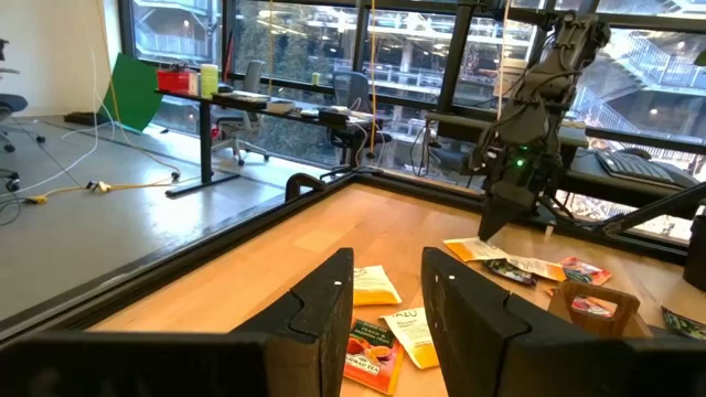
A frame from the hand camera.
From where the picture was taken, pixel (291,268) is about 453 mm away.
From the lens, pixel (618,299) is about 372 mm away.
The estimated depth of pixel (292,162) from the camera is 3984 mm.
